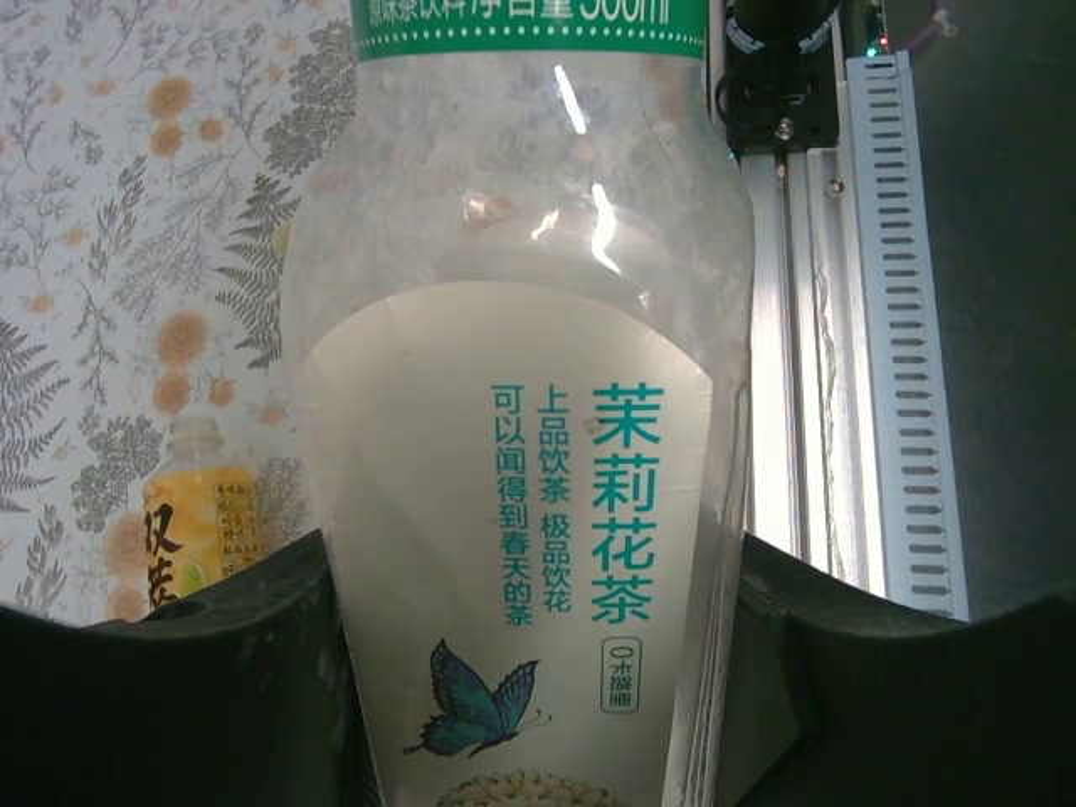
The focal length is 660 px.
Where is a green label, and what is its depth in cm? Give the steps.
Location: (390, 26)
Edge pixels: (355, 30), (705, 30)
Size in the image = 705 - 355 = 350 px
Real size ~ 3.9 cm
Distance = focal length * real size / size in the image = 660 * 3.9 / 350 = 7.4 cm
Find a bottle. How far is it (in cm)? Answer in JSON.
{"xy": [199, 500], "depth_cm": 37.6}
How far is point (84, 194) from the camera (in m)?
0.523
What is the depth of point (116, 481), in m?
0.453
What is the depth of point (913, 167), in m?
0.418
